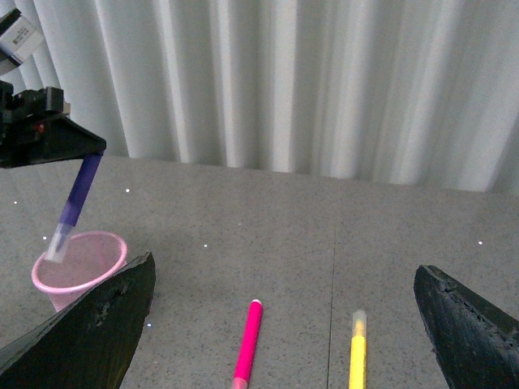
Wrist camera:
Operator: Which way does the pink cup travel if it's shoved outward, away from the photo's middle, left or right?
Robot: left
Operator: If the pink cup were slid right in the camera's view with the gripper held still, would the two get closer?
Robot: yes
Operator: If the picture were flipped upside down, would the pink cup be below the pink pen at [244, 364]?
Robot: yes
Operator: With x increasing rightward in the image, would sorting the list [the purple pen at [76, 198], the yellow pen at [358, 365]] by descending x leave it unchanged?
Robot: no
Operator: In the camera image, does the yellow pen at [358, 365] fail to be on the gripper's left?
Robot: yes
